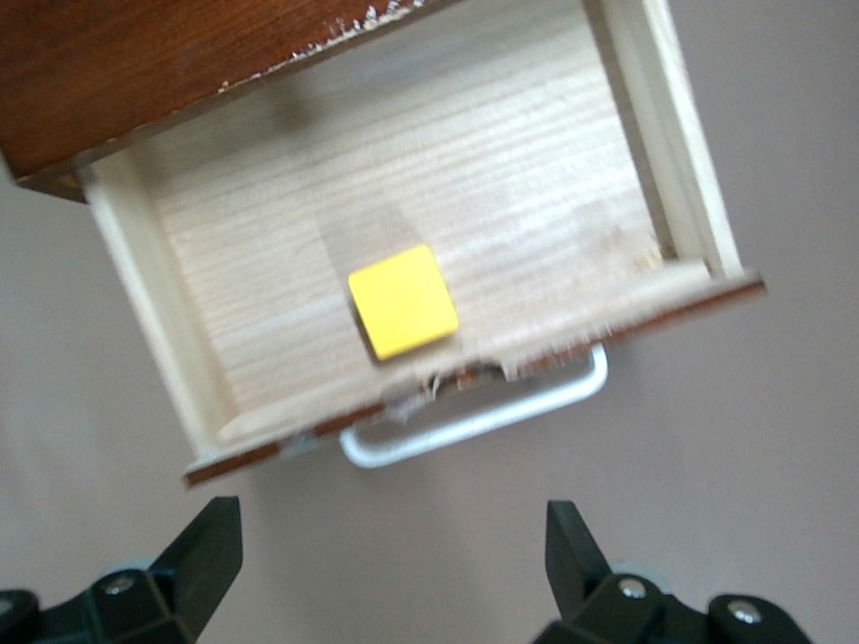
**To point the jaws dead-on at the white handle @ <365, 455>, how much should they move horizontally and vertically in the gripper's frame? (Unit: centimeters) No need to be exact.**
left 3 cm, then down 4 cm

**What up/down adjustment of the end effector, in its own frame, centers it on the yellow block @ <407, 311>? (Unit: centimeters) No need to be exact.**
up 5 cm

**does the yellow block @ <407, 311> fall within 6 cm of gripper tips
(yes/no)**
no

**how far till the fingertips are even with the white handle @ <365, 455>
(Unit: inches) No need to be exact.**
6 in

